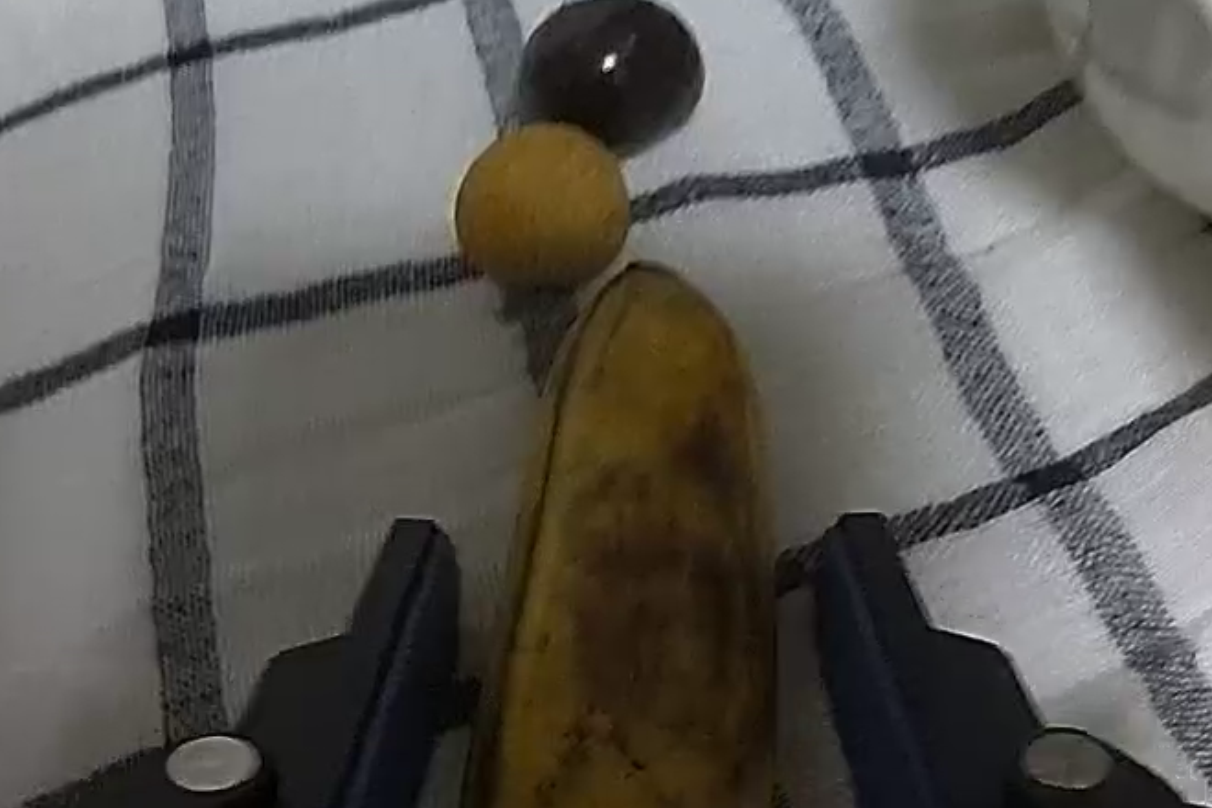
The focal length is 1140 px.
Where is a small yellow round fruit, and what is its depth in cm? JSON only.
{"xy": [540, 210], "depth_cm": 14.5}
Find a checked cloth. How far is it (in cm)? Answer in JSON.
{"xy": [179, 17], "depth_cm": 19.9}
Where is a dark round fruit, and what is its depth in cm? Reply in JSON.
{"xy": [614, 72], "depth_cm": 15.9}
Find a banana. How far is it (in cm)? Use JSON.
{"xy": [628, 696], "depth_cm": 9.6}
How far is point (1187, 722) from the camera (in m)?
0.114
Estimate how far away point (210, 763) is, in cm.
7.6
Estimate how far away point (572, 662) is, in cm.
9.8
